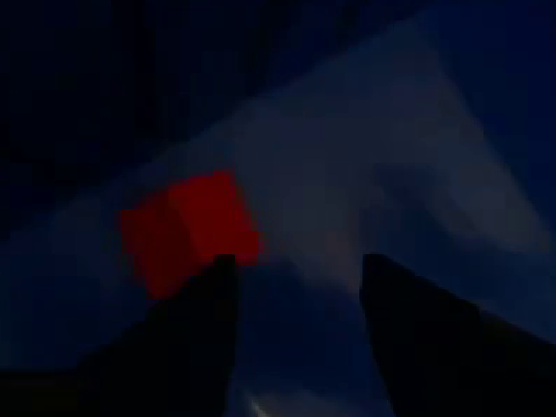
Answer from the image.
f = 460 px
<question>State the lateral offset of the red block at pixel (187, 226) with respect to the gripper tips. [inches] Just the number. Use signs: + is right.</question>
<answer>-1.2</answer>
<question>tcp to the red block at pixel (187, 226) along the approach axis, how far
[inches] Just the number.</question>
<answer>0.5</answer>
